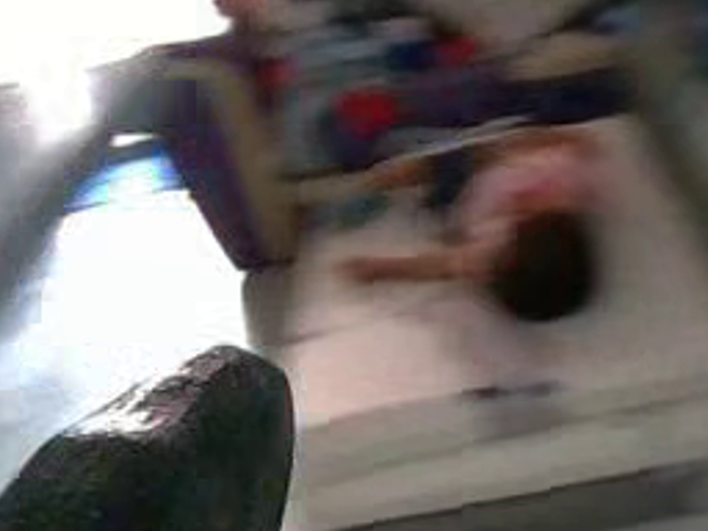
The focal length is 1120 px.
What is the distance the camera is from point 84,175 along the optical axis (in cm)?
73.1

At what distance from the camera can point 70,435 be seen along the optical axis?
83mm

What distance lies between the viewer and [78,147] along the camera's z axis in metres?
0.73

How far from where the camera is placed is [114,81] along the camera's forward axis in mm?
846

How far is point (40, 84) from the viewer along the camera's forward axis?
0.84 metres

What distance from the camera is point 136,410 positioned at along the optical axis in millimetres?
89

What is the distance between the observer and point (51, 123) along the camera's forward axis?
2.449 ft
